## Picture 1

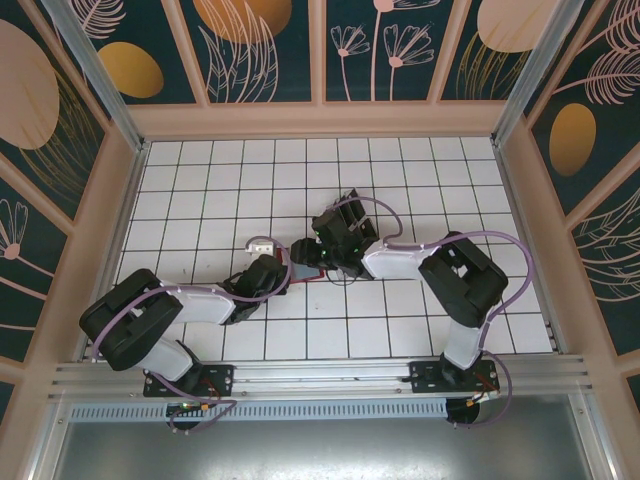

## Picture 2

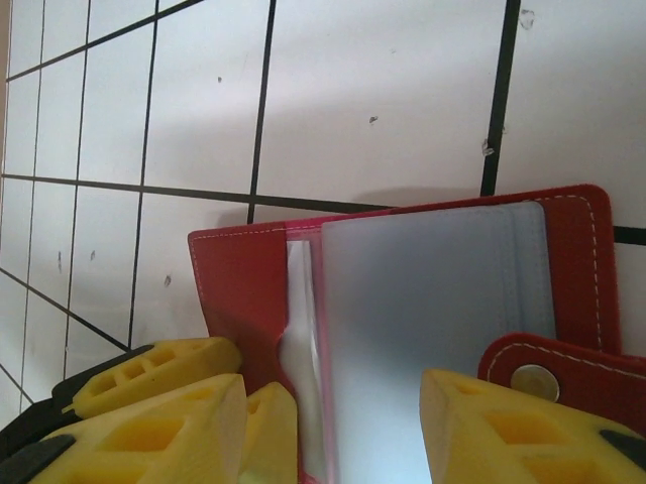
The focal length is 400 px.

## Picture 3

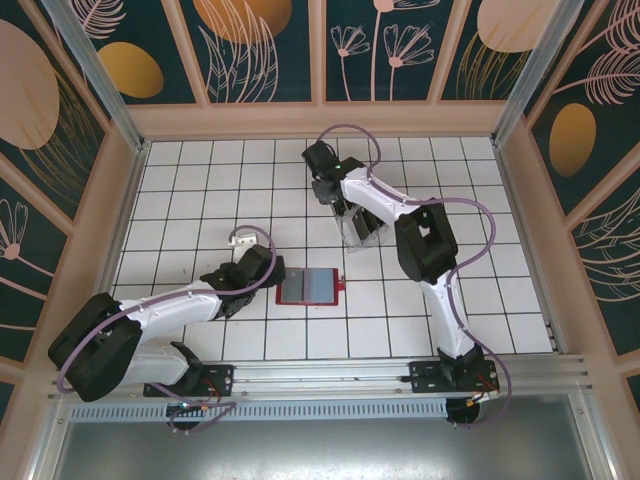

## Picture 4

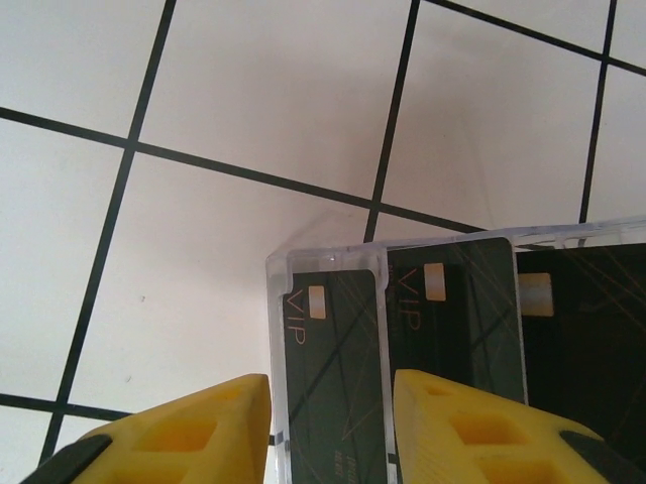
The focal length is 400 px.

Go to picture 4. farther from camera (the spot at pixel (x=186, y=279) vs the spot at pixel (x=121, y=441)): spot at pixel (x=186, y=279)
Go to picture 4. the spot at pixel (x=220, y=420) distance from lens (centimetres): 7
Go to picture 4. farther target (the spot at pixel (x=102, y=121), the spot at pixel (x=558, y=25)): spot at pixel (x=558, y=25)
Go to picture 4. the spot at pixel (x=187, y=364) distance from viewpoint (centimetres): 15
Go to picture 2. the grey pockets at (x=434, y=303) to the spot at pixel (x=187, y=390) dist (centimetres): 7
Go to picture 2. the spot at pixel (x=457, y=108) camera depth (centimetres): 12
